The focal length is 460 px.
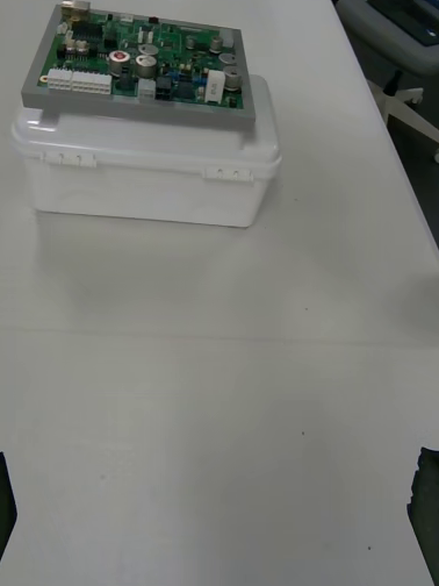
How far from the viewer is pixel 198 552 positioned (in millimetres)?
331

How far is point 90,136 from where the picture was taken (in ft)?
1.27

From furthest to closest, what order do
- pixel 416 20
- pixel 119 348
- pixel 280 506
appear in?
pixel 416 20, pixel 119 348, pixel 280 506

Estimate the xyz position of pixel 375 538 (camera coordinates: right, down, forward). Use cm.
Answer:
(11.9, 18.7, 35.7)

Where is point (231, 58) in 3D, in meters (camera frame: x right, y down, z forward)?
(0.012, -0.225, 0.420)

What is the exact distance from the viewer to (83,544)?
1.057ft

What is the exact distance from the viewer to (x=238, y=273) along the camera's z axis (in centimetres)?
47.4

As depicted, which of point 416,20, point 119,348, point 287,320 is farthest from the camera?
point 416,20

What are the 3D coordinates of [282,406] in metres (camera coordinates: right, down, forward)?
(0.055, 0.098, 0.402)

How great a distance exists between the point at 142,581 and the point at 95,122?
13.80 inches

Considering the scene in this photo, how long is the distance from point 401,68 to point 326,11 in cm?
67.6

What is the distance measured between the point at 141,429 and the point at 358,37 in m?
1.60

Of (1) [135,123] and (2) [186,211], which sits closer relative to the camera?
(1) [135,123]

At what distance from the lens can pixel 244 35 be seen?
0.77 metres

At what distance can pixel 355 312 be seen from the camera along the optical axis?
1.553 feet

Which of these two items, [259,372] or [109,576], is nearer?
[109,576]

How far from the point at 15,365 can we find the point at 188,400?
0.479 feet

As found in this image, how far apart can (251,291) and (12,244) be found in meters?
0.24

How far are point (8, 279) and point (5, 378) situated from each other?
0.10 metres

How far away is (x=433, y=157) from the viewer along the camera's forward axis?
1798 millimetres

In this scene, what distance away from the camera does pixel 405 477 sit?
1.269ft

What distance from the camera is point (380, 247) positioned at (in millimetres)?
532
